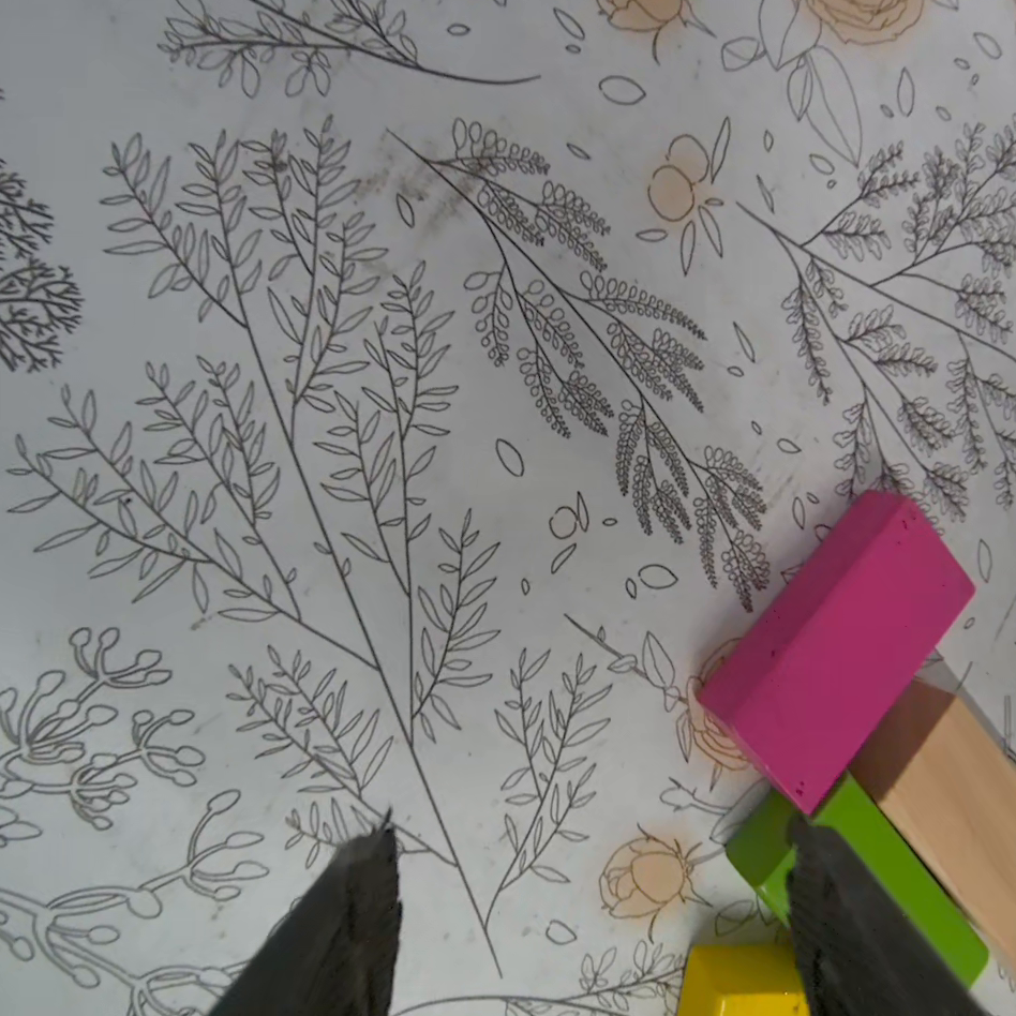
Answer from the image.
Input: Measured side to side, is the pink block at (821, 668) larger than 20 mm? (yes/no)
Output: yes
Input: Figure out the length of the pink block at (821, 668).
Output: approx. 61 mm
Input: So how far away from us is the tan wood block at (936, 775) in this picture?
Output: approx. 160 mm
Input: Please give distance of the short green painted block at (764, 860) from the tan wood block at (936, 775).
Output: approx. 43 mm
